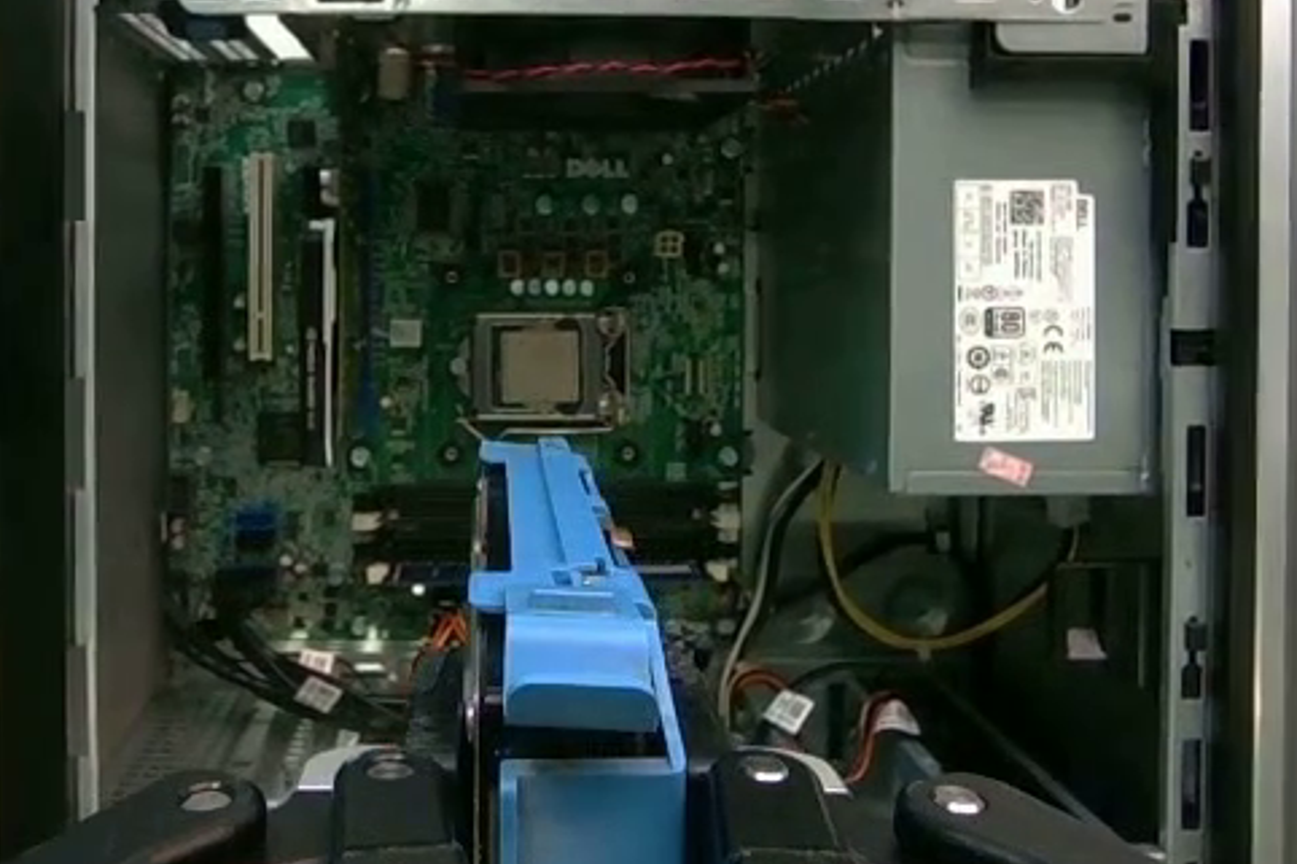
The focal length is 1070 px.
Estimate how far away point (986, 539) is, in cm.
46.2
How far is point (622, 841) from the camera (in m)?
0.119
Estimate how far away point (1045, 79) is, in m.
0.315
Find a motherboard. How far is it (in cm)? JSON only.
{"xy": [413, 278], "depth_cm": 45.3}
